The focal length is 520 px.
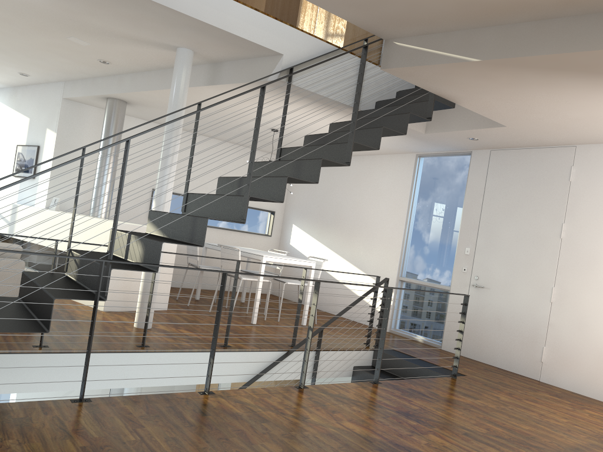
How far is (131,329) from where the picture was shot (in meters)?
4.31

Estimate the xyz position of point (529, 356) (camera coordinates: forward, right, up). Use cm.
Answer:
(490, 214, -110)

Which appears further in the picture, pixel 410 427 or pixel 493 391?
pixel 493 391

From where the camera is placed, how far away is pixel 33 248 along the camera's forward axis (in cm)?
581

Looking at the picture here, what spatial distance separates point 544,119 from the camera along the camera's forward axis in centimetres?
417

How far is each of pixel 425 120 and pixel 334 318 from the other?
6.28ft

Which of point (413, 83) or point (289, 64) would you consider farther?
point (289, 64)

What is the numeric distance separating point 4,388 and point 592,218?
4746mm

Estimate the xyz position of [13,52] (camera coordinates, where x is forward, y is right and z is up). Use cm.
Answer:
(537, -296, 193)

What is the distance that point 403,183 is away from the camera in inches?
254

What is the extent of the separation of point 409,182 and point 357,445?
4.29 meters

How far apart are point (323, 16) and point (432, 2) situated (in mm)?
1727

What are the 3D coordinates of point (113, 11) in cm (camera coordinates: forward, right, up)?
(384, -138, 168)

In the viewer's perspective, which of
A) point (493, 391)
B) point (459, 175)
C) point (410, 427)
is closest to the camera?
point (410, 427)

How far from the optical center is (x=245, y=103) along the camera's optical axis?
519 centimetres

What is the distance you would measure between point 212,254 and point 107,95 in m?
2.78

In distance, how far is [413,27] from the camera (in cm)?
333

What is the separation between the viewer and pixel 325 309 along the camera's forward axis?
7310 millimetres

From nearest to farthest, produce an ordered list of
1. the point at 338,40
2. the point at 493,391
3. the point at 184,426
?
the point at 184,426 < the point at 493,391 < the point at 338,40

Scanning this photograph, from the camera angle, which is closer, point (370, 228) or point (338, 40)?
point (338, 40)

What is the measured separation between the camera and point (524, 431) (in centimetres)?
320

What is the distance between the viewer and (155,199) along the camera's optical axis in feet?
14.5

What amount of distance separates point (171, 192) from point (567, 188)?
358cm
